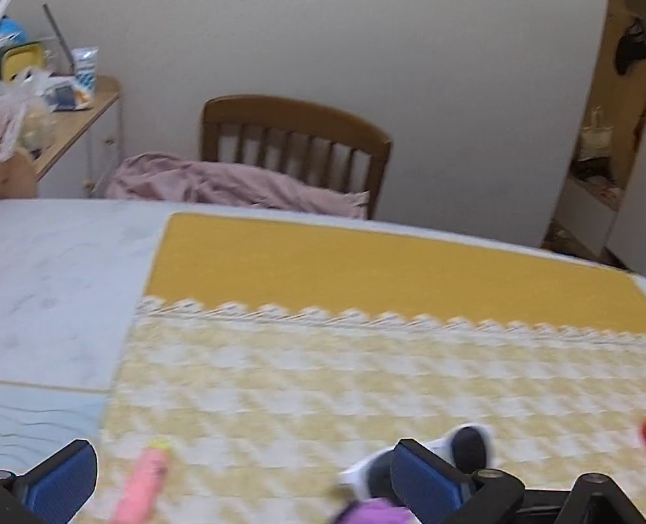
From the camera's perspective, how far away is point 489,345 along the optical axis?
0.424 metres

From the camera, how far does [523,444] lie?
32.4 centimetres

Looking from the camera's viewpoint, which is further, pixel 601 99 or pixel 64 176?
pixel 601 99

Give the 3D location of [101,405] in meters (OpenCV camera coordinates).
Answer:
(-0.144, 0.093, 0.283)

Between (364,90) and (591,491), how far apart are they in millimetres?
1195

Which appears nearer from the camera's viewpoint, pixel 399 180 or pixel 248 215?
pixel 248 215

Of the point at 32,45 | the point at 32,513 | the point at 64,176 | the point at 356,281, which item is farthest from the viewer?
the point at 32,45

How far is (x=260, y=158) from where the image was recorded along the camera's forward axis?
3.869 feet

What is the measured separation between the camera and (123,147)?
3.688ft

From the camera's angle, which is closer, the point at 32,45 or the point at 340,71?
the point at 32,45

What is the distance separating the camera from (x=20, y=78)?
0.685 m

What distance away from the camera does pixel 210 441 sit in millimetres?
276

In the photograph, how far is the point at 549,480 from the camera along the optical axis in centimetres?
29.6

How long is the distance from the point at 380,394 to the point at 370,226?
28.7 centimetres

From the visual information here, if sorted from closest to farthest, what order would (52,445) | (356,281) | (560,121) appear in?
(52,445) < (356,281) < (560,121)

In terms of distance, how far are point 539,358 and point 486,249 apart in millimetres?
210

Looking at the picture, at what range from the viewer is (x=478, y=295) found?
49.6cm

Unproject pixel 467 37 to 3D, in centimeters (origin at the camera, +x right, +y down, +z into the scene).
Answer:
(39.2, -59.3, 114.2)

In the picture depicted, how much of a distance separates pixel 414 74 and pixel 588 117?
2.314m

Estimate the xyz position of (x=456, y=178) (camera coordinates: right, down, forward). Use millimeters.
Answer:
(382, -242, 1339)

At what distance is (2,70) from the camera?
666 millimetres

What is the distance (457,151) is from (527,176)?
260mm

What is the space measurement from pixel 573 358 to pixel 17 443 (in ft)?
1.594
